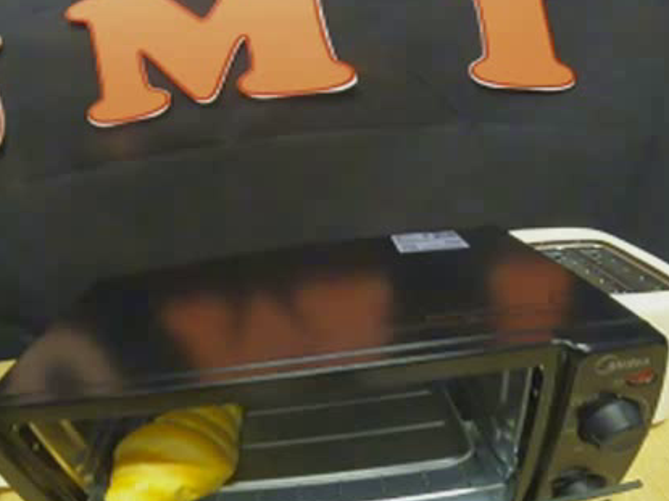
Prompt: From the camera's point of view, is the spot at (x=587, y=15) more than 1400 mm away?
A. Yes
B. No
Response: B

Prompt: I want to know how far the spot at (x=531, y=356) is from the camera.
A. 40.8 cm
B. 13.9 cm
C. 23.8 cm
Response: C

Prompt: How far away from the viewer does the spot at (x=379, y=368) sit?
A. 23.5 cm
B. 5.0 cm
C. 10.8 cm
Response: A

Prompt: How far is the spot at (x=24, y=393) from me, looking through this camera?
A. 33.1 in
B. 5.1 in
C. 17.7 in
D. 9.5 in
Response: D

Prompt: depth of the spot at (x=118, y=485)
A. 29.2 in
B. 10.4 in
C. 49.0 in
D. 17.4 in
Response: B

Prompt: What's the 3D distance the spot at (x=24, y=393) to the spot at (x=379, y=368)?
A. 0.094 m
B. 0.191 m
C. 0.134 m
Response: B

